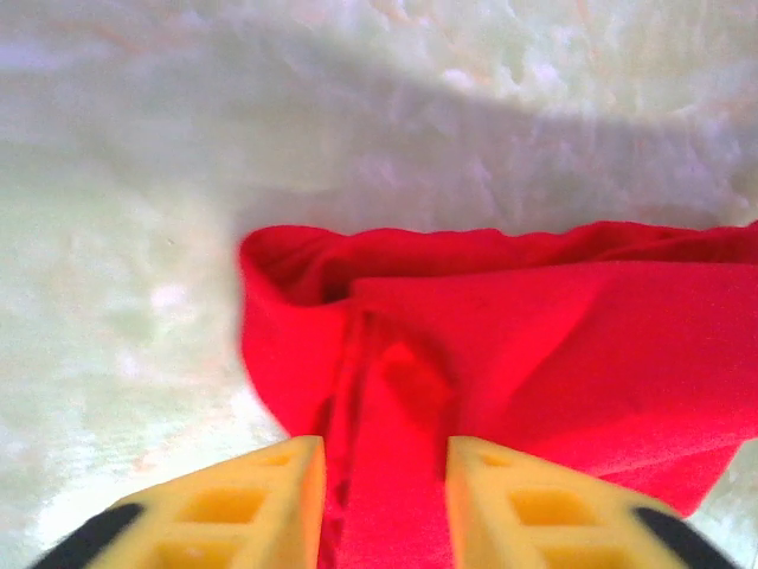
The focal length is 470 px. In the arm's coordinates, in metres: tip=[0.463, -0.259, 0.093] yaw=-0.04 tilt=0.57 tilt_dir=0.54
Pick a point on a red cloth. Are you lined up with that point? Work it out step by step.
Red cloth: pixel (593, 349)
Going straight down, the gripper lands at: (283, 331)
Offset right in the picture ≈ 0.077 m
Offset up in the picture ≈ 0.002 m
Picture right, in the arm's axes = (cos(yaw), sin(yaw)) = (cos(-0.04), sin(-0.04)) = (0.999, -0.040)
Picture up, in the arm's axes = (-sin(yaw), cos(yaw)) = (0.040, 0.999)
Move = offset right * picture right + offset up * picture up = 0.077 * (0.999, -0.040) + 0.002 * (0.040, 0.999) = (0.077, -0.001) m
Goal = tip + move = (0.463, -0.259) + (0.077, -0.001) = (0.540, -0.260) m
Length of the move = sqrt(0.077^2 + (-0.001)^2) = 0.077 m
Lined up (within 0.02 m)? 0.077 >= 0.02, so no
